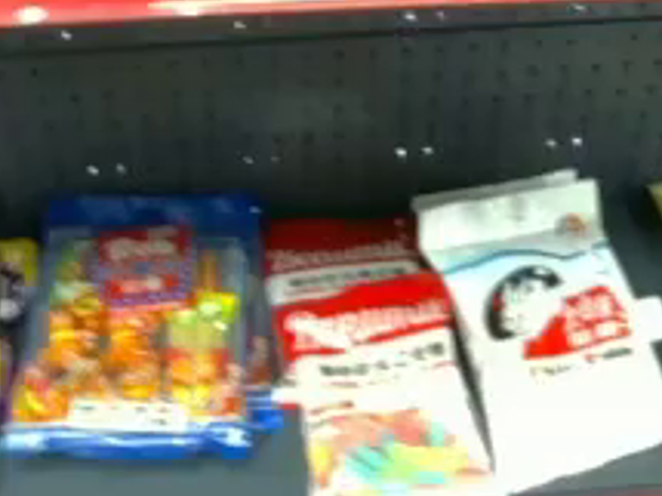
**depth of the snack bags @ (352,361)**
66.5 cm

**So how far away from us is the spot at pixel (300,386) in this picture?**
66.3 cm

**From the viewpoint of this shot, is the spot at pixel (324,109) under 100 cm away? Yes or no?**
Yes

**How far off is the spot at pixel (377,303) from whoever took this picture?**
69.3 cm

**In this picture, how far from the camera is the spot at pixel (528,389)?**
66.4 cm

**the spot at pixel (460,44) further than 170 cm from cam
Yes or no?**
No

